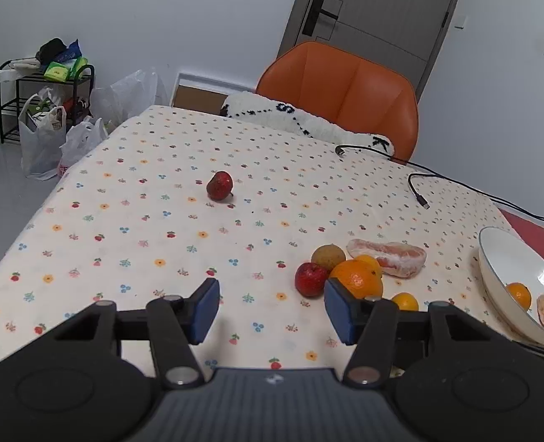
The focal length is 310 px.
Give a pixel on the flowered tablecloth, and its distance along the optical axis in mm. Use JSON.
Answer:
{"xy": [119, 199], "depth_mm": 244}

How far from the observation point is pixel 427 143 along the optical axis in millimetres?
1505

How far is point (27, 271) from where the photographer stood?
157mm

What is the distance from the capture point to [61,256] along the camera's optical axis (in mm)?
178

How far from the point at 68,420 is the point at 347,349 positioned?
7.18 inches

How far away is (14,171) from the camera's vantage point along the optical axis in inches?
49.20

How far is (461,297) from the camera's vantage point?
270 millimetres

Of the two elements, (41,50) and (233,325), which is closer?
(233,325)

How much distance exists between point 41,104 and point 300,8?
141.7 centimetres

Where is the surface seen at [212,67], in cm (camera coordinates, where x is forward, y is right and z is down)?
(148.6, -32.0, -81.0)

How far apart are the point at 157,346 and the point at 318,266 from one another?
162mm

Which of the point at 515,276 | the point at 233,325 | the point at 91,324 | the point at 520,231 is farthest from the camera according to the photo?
the point at 520,231

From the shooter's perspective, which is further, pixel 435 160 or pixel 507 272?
pixel 435 160

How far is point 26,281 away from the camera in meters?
0.151

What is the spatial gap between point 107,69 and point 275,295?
69.09 inches

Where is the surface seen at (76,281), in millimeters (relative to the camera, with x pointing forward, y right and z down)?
(168, -125, 40)

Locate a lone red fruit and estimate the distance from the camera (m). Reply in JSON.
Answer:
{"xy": [220, 185], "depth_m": 0.274}

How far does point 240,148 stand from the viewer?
1.293 feet

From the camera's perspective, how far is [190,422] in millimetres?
46
